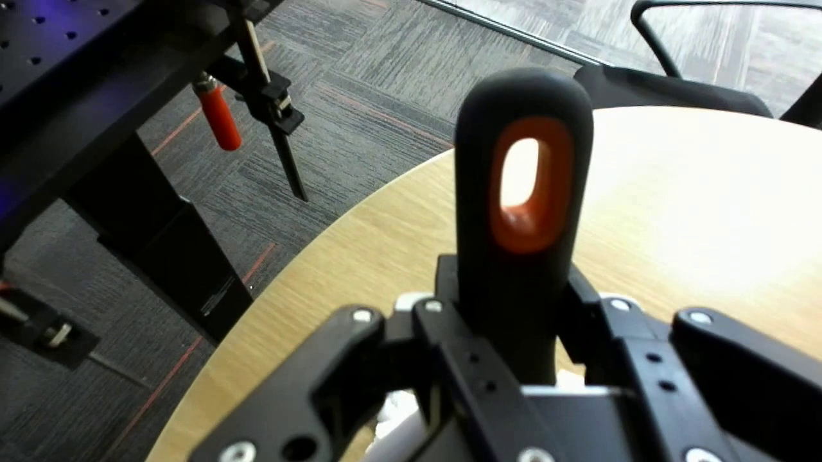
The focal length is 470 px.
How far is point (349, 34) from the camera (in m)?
1.674
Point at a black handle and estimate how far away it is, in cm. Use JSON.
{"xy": [517, 276], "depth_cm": 12.7}
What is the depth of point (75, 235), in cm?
121.9
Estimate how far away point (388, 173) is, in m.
1.396
